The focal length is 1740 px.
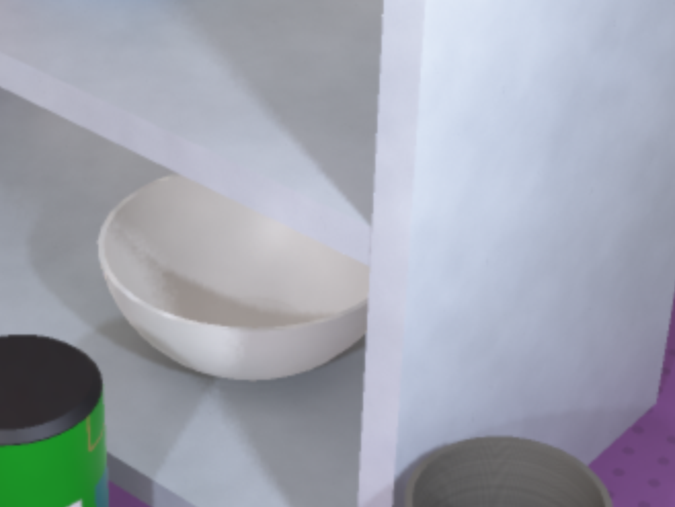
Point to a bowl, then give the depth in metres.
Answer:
[228,284], 0.958 metres

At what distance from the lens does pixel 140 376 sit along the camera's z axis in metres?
0.898

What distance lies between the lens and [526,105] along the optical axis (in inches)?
26.77

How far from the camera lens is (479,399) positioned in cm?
74.8

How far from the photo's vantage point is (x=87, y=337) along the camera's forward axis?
0.924 m

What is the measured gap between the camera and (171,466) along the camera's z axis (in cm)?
84.0

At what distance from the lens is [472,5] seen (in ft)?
2.032

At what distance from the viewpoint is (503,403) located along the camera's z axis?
769mm

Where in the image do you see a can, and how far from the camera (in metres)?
(21, 477), 0.726 metres

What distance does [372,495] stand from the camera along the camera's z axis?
72.7 centimetres
